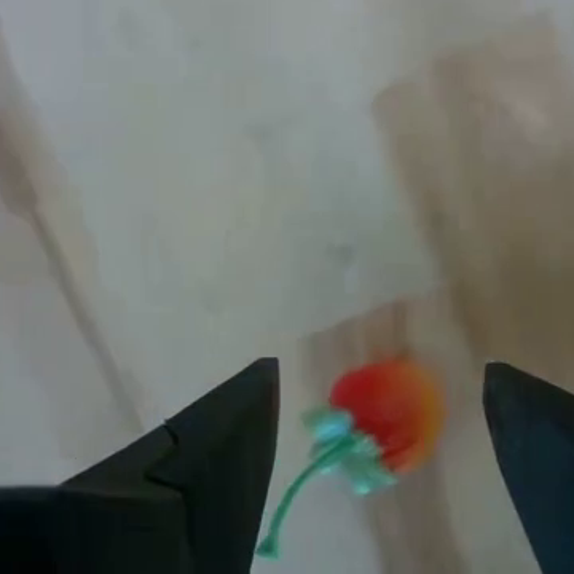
Input: how far do I still have to push forward to be even with the small red fruit located at (x=389, y=410)
Report lengths in millimeters.
Output: About 8mm
Input: From the wrist cam's point of view, where is the small red fruit located at (x=389, y=410) relative to the gripper's aim, horizontally and vertically? Report lengths in millimeters.
Output: Right: 2mm, down: 12mm
